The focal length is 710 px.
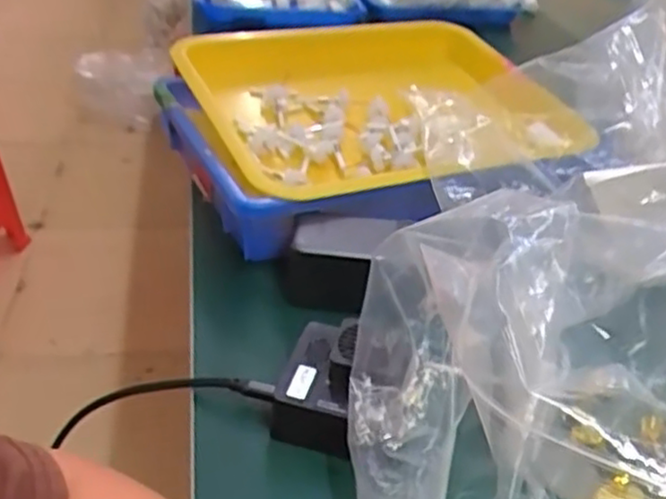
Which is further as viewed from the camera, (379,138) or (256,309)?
(379,138)

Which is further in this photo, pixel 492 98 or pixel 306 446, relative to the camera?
pixel 492 98

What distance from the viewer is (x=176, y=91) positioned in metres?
0.66

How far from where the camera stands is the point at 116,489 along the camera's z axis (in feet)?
0.95

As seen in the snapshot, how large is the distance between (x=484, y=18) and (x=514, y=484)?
3.017 feet

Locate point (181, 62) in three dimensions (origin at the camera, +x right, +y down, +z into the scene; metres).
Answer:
(-0.133, -0.164, 0.621)

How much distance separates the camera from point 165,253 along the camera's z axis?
5.701 ft

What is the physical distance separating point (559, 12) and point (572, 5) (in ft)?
0.09

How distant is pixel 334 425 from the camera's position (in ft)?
1.25

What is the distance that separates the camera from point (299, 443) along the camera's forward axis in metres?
0.40

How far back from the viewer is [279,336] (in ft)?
1.65

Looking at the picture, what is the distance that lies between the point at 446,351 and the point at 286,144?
0.884ft

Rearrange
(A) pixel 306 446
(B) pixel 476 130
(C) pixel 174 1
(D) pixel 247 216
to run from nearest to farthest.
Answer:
1. (A) pixel 306 446
2. (D) pixel 247 216
3. (B) pixel 476 130
4. (C) pixel 174 1

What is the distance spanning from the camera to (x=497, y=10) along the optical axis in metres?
1.09

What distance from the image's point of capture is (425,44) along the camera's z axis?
74.3 centimetres

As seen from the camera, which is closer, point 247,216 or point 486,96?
point 247,216

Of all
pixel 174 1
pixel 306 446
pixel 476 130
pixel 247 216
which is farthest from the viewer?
pixel 174 1

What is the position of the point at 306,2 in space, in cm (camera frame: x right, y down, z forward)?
(-4.1, -38.0, 108.9)

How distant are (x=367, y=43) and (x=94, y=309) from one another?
1358mm

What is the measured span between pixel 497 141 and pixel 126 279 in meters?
1.40

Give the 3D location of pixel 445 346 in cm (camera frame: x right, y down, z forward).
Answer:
(6.1, 5.2, 38.0)

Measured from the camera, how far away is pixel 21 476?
274 millimetres

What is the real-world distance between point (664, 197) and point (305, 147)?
294 mm
